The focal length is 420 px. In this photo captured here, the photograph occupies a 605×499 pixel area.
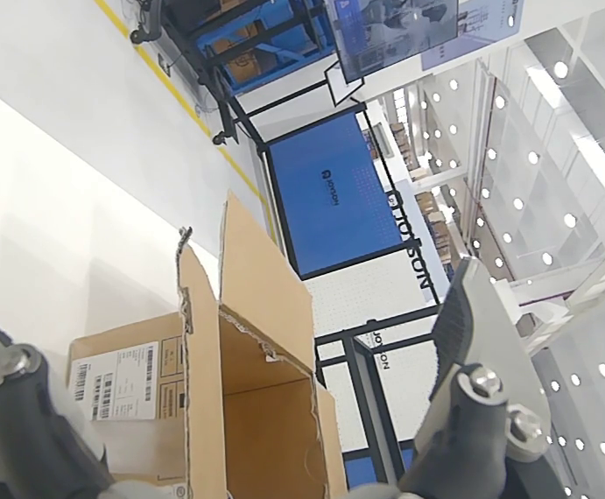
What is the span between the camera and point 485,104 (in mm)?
5642

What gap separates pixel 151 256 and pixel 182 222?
1650 millimetres

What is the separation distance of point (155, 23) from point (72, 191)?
221.0cm

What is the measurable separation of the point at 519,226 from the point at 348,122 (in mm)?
3930

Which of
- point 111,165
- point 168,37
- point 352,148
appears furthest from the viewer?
point 352,148

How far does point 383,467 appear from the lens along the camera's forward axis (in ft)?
3.572

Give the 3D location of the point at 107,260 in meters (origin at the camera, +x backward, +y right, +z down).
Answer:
(-0.478, -0.233, 0.013)

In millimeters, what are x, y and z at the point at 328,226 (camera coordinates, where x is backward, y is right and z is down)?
(-3720, 225, -203)

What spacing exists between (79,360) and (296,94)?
11.612ft

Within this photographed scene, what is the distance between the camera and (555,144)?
539.4 cm

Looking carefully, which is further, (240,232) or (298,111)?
(298,111)

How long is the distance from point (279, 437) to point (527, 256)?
687.0 centimetres

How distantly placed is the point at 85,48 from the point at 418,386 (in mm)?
2974

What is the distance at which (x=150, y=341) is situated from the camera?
351mm

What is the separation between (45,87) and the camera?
4.603ft

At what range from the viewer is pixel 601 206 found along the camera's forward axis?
5275 millimetres

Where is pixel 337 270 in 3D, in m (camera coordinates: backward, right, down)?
(-3.572, 0.289, 0.172)

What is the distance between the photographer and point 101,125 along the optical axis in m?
1.680

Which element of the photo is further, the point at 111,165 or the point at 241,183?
the point at 241,183

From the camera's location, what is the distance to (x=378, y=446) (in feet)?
3.617

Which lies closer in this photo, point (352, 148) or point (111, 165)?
point (111, 165)

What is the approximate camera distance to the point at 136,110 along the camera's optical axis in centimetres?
201.6

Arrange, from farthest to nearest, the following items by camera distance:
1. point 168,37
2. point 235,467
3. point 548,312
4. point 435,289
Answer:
point 548,312 > point 435,289 > point 168,37 > point 235,467
